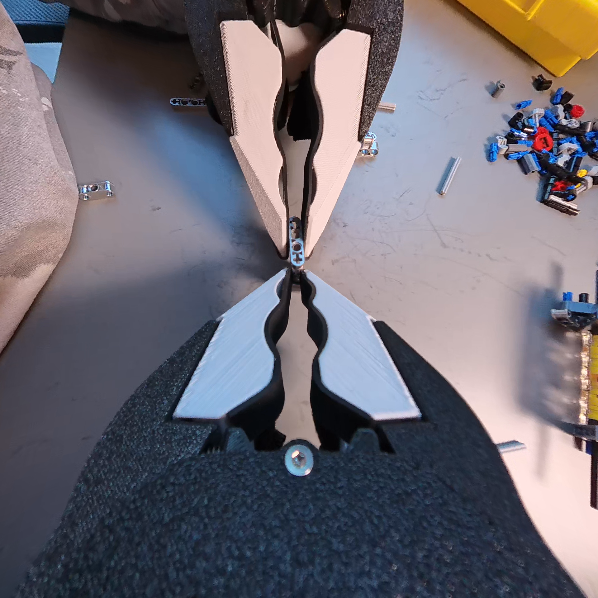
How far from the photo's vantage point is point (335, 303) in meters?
0.107

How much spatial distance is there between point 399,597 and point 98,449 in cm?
6.8

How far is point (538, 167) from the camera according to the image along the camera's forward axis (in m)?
0.213

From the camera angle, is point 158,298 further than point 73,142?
No

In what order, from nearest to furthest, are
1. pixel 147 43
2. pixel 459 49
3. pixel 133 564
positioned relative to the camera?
1. pixel 133 564
2. pixel 147 43
3. pixel 459 49

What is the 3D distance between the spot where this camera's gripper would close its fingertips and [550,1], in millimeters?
318

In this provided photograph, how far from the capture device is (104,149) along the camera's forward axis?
195mm

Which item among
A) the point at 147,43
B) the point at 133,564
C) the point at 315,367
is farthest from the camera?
the point at 147,43

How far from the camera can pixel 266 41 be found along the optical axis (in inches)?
4.22

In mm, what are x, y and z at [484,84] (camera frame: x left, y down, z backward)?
(-176, -204, -238)

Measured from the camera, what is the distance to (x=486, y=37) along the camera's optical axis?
0.253 metres

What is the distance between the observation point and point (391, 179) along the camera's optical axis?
8.14 inches

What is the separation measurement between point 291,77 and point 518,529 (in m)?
0.190

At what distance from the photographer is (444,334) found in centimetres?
17.9

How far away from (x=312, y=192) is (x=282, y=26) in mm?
75

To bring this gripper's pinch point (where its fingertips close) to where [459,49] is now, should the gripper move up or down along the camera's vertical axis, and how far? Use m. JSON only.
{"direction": "up", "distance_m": 0.231}

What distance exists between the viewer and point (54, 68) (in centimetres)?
24.0

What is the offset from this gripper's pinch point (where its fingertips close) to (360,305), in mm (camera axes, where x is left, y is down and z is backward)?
(-44, 19, -27)

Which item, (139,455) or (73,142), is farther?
(73,142)

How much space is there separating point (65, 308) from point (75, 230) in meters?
0.057

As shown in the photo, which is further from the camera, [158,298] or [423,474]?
[158,298]

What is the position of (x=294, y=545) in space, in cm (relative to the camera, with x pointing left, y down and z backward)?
(0.1, 4.0, -4.1)

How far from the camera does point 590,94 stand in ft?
0.800

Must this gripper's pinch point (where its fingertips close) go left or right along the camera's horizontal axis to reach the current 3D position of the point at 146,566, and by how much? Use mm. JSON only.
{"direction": "left", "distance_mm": 24}

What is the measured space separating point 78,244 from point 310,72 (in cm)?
18.3

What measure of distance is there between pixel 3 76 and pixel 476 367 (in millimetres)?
346

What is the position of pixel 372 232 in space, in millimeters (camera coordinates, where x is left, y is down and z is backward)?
(-57, -52, -194)
